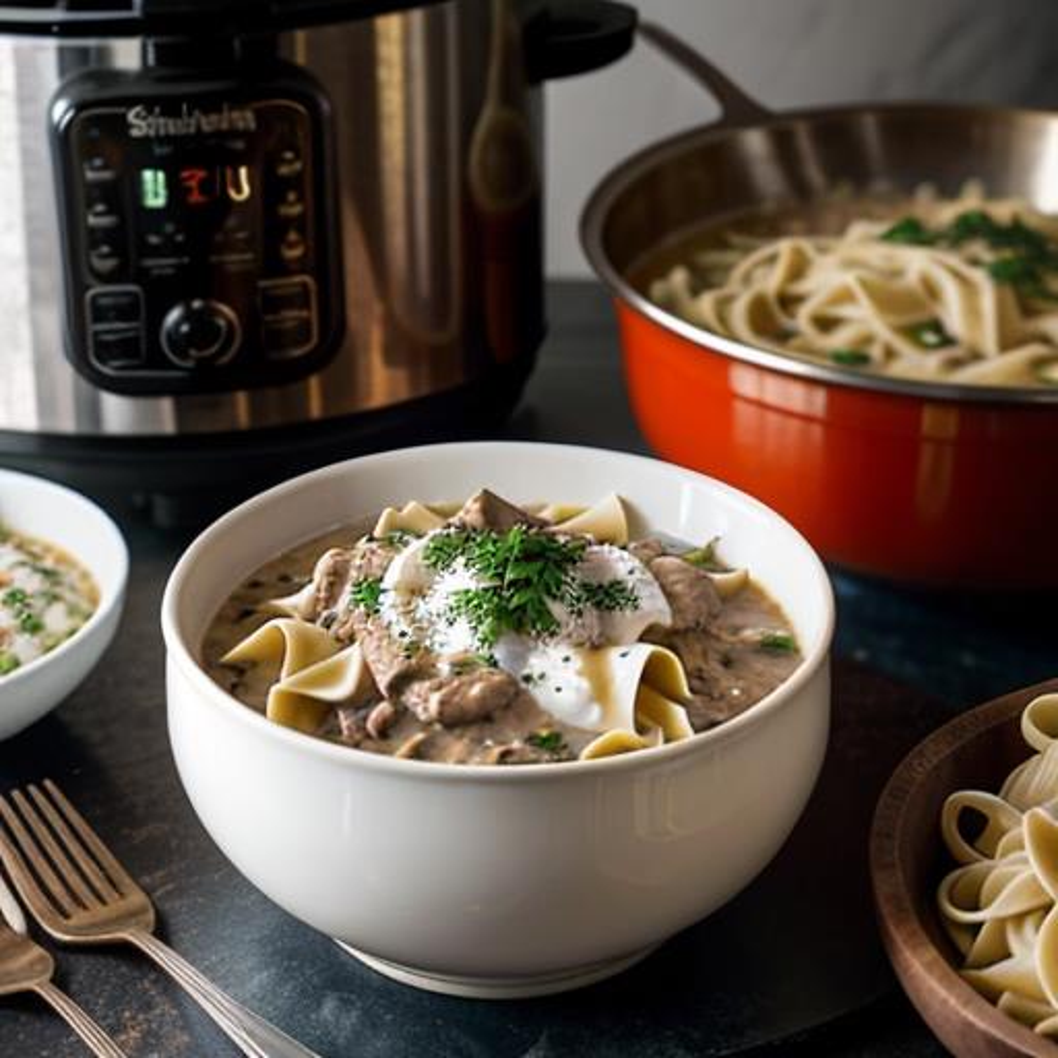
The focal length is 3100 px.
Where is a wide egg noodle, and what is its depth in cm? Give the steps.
Pixel: (304, 672)
Opposite edges: (242, 641), (364, 701)
Size in the image = sqrt((364 - 242)**2 + (701 - 641)**2) = 136 px
Actual size ~ 3.3 cm
Depth = focal length * actual size / size in the image = 3100 * 3.3 / 136 = 75.2 cm
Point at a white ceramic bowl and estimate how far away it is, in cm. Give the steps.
Pixel: (496, 827)
Opposite edges: (174, 753), (819, 759)
Size in the image = sqrt((819 - 174)**2 + (759 - 753)**2) = 645 px
Actual size ~ 14.9 cm
Depth = focal length * actual size / size in the image = 3100 * 14.9 / 645 = 71.6 cm
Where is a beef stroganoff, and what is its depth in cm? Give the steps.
Pixel: (501, 637)
Opposite edges: (207, 633), (794, 641)
Size in the image = sqrt((794 - 207)**2 + (641 - 633)**2) = 587 px
Actual size ~ 14.2 cm
Depth = focal length * actual size / size in the image = 3100 * 14.2 / 587 = 75.0 cm
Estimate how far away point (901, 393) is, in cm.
86.5
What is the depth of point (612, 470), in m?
0.837
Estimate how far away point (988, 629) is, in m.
0.951
